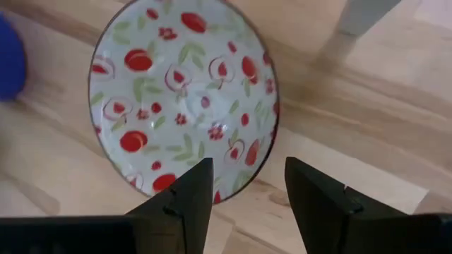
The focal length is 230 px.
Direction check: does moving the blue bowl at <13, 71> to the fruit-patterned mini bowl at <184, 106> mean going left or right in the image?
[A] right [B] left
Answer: [A] right
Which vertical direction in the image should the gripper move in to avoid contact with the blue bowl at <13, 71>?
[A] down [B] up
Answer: [A] down
